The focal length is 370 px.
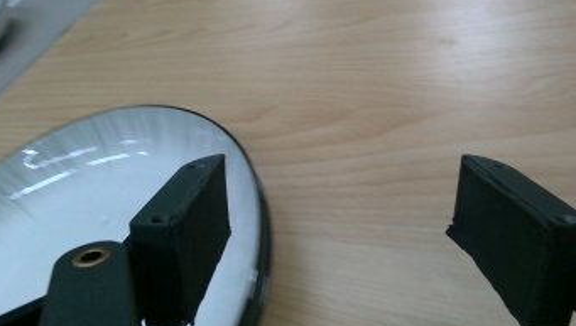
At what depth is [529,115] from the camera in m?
0.179

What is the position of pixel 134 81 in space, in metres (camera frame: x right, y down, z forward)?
(-0.121, -0.064, 0.297)

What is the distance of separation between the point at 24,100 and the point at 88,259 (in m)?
0.329

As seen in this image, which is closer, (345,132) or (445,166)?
(445,166)

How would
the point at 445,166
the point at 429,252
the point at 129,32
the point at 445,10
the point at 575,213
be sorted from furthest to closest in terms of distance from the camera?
1. the point at 129,32
2. the point at 445,10
3. the point at 445,166
4. the point at 429,252
5. the point at 575,213

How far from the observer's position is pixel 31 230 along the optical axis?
20.4 centimetres

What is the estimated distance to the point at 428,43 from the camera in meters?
0.230

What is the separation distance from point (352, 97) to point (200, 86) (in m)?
0.114

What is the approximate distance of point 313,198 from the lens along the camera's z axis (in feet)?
0.610

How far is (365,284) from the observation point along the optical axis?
0.153m

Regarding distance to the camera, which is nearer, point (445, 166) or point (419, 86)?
point (445, 166)

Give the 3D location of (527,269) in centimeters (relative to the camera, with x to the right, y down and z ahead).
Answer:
(4.8, 2.1, 7.0)

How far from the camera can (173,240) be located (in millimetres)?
70

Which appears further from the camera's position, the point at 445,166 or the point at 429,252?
the point at 445,166

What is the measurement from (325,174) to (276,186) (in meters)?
0.027

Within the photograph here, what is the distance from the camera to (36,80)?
1.130ft

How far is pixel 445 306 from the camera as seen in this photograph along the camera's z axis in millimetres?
140

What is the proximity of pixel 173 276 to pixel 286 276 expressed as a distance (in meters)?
0.101

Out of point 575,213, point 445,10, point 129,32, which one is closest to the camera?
point 575,213

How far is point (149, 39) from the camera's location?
1.097 feet

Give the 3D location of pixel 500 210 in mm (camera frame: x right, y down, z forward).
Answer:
(47, 11, 79)

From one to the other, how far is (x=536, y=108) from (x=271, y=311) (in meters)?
0.164

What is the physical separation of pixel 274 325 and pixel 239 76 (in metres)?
0.172
